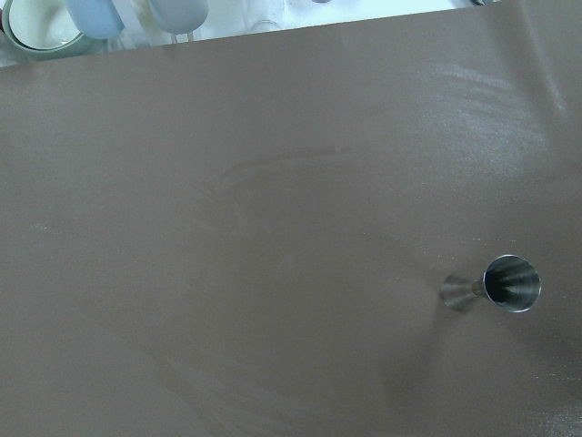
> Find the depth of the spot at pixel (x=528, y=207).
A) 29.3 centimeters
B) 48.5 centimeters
B)
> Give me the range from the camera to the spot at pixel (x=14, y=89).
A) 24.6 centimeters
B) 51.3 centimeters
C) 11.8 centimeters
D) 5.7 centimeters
B)
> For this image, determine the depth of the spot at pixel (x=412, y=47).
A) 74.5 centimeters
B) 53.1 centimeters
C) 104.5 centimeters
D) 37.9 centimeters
B)
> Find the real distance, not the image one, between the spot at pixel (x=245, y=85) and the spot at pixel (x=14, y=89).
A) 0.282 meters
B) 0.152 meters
A)
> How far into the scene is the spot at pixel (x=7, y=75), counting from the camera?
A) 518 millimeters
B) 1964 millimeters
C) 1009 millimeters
A)
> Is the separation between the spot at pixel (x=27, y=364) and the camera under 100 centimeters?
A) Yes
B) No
A)
